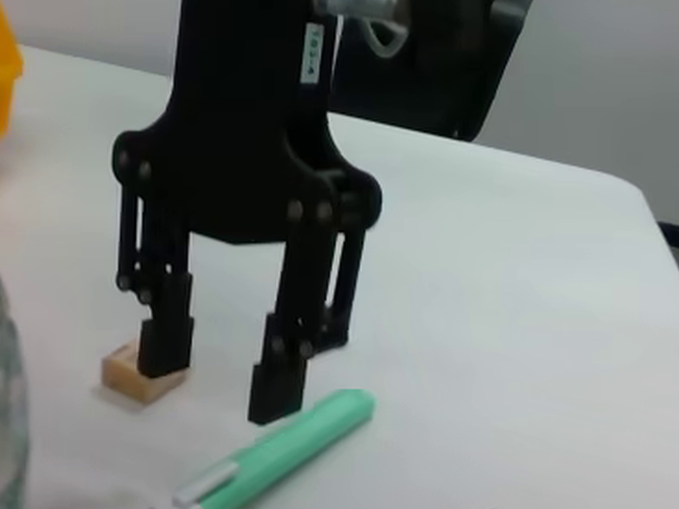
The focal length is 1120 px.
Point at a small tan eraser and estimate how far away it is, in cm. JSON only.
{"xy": [120, 373], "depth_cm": 42.2}
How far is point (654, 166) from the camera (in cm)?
247.4
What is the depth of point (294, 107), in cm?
31.7
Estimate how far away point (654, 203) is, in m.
2.496
